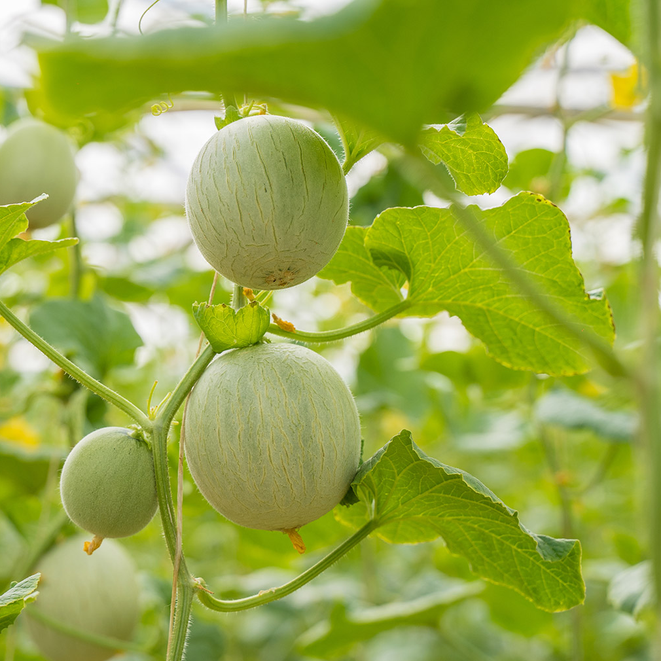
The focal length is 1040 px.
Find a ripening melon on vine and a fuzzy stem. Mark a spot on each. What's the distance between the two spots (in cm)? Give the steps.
Ripening melon on vine: at (271, 436), depth ≈ 64.6 cm
Fuzzy stem: at (287, 586), depth ≈ 70.4 cm
Difference in the image plane ≈ 10.8 cm
Depth difference = 70.4 − 64.6 = 5.8 cm
Straight-line distance = √(difference in the image plane² + depth difference²) = √(10.8² + 5.8²) = 12.3 cm
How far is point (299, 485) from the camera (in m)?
0.653
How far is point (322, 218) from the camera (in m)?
0.646
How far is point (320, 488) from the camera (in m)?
0.661
